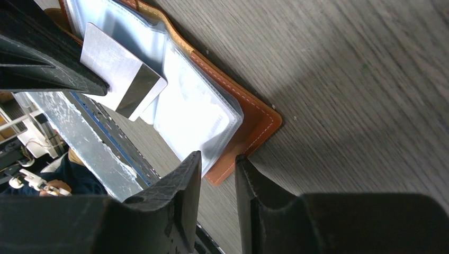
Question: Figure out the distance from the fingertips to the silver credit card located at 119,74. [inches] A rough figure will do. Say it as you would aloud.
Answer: Three inches

